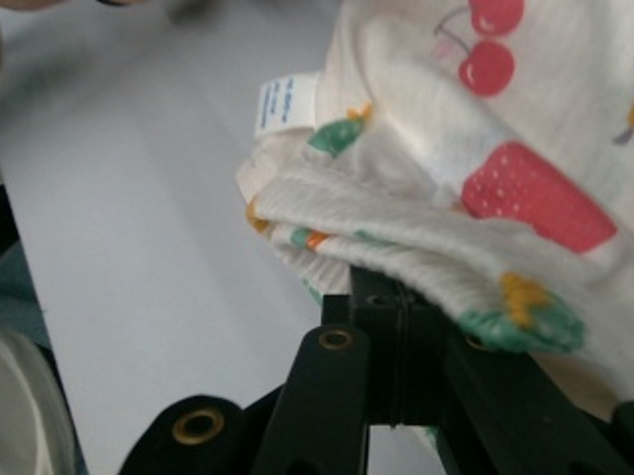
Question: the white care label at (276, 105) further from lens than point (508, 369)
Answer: yes

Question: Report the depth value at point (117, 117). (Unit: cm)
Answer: 21.4cm

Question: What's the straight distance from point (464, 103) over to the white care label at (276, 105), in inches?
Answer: 2.8in

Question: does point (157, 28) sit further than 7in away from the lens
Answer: yes

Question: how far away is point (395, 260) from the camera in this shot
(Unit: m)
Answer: 0.083m

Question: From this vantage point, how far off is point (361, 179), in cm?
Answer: 9.5cm

